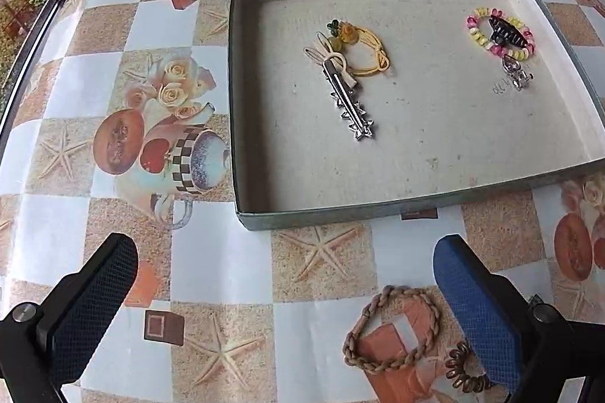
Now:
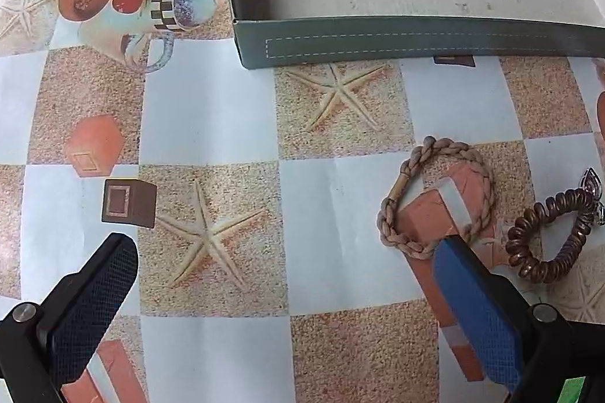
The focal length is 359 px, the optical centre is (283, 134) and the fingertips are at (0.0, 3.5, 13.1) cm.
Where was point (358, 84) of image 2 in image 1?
[336, 243]
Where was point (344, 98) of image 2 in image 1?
[324, 255]
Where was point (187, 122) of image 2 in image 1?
[205, 274]
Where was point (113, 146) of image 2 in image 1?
[150, 286]
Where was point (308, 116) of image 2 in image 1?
[296, 269]
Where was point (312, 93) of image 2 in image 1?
[299, 251]
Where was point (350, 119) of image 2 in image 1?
[328, 272]
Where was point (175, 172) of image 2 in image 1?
[197, 308]
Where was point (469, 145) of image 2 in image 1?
[422, 289]
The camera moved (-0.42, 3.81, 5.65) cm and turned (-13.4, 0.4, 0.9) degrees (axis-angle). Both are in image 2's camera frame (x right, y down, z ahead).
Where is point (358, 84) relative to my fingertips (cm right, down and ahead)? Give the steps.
Same point in image 1: (336, 243)
Lens distortion: too large to triangulate
Depth ≈ 14.7 cm
Right of the camera = (x - centre x) · depth / focal length = (358 - 283) · 14.7 / 359 = 3.1 cm
Down from the camera = (y - centre y) · depth / focal length = (84 - 134) · 14.7 / 359 = -2.0 cm
Offset = (right, down, depth) - fingertips = (3.1, -2.0, 14.7) - (0.0, 3.5, 13.1) = (3.1, -5.5, 1.6) cm
Would closing now pinch that exact spot? no
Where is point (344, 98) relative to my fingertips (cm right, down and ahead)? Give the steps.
Same point in image 1: (324, 255)
Lens distortion: too large to triangulate
Depth ≈ 14.5 cm
Right of the camera = (x - centre x) · depth / focal length = (344 - 283) · 14.5 / 359 = 2.5 cm
Down from the camera = (y - centre y) · depth / focal length = (98 - 134) · 14.5 / 359 = -1.5 cm
Offset = (right, down, depth) - fingertips = (2.5, -1.5, 14.5) - (0.0, 3.5, 13.1) = (2.5, -5.0, 1.4) cm
Would closing now pinch that exact spot? no
